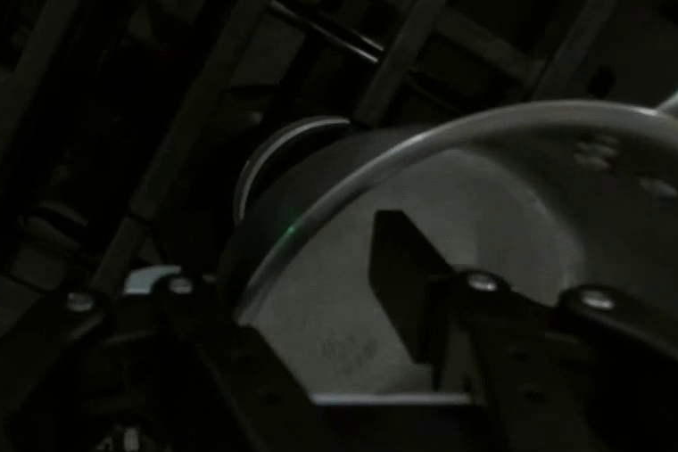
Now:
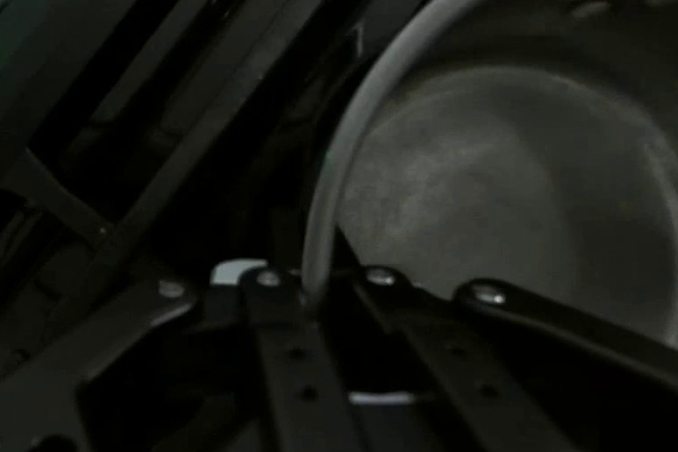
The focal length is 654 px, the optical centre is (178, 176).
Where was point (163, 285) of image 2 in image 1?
on the gripper
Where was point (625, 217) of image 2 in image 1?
out of view
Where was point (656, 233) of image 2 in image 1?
out of view
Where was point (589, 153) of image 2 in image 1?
out of view
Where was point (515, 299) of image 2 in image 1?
on the gripper
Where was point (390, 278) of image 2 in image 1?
on the gripper
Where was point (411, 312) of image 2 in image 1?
on the gripper
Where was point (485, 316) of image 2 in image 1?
on the gripper
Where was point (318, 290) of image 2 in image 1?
on the gripper
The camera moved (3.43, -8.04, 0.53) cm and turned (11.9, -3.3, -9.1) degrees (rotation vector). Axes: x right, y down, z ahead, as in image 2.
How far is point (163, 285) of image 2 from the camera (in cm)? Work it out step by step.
Match in image 1: it moves with the camera, so can't triangulate
Depth ≈ 12.3 cm
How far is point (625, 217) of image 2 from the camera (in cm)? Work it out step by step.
Match in image 1: out of view, so can't triangulate
Depth ≈ 18.5 cm
